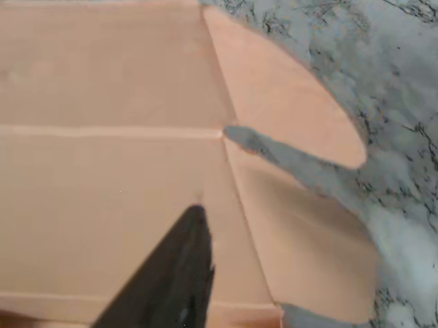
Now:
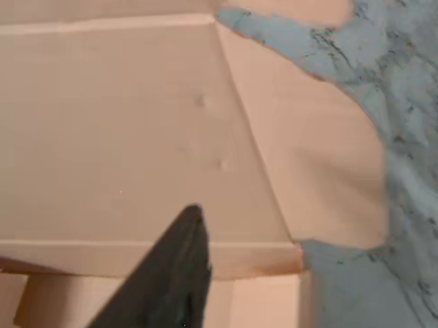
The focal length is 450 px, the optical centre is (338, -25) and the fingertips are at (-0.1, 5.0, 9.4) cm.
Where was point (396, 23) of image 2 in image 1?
[318, 39]
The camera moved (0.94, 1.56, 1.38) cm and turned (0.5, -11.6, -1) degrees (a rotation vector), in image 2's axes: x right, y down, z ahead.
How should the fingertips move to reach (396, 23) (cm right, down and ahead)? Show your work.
Match in image 1: (318, 39)
Lens distortion: small
Corrected for the turn = (318, 39) rotated by (-0.5, 11.6, 1) degrees = (409, 44)
Parallax in y = 44 - 23 = 21 px
Pixels from centre = 44 - (-25) = 69 px
Depth = (focal length · move down - pixels from centre · move ahead) / parallax = (450 · 1.56 - 69 · 1.38) / 21 = (702 - 95.22) / 21 = 606.78 / 21 = 28.9 cm
Right of the camera ≈ 3.7 cm
Down from the camera ≈ 2.9 cm
Offset = (right, down, depth) - fingertips = (3.7, 2.9, 28.9) - (-0.1, 5.0, 9.4) = (3.8, -2.1, 19.5) cm
Between the fingers? no
